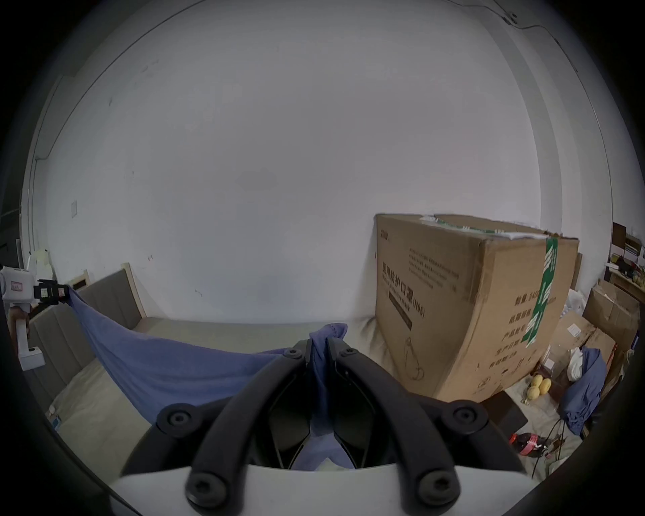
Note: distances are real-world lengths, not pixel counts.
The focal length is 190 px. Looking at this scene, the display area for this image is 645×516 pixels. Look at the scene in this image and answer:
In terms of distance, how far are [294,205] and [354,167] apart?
30.4 cm

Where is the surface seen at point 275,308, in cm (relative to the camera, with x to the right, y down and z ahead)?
(-23.4, 24.9, 91.2)

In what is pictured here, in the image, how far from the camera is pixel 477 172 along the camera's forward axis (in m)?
0.716

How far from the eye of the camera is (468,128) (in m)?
0.650

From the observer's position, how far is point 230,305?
90.8 cm

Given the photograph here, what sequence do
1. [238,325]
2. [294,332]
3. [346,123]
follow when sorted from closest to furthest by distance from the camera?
[346,123]
[294,332]
[238,325]

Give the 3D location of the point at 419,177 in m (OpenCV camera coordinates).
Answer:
(0.435, -0.368, 0.744)

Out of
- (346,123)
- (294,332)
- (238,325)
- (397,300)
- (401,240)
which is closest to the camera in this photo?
(401,240)

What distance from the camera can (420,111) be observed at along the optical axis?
0.649 meters

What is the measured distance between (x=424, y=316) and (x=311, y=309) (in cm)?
59.8

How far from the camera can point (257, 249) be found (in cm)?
83.5

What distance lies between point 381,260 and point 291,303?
469 millimetres

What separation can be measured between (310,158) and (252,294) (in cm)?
68.5

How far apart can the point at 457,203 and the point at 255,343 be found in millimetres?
1152

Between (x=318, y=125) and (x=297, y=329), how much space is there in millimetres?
922

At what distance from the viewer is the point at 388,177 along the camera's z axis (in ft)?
2.464

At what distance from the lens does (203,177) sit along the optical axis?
74.1 cm

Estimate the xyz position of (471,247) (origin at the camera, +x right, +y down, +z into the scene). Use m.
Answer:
(0.231, -0.017, 0.239)

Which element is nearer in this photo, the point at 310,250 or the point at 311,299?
the point at 310,250

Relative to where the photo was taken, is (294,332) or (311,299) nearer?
(294,332)

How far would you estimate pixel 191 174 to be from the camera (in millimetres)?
733

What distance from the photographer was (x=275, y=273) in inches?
34.03
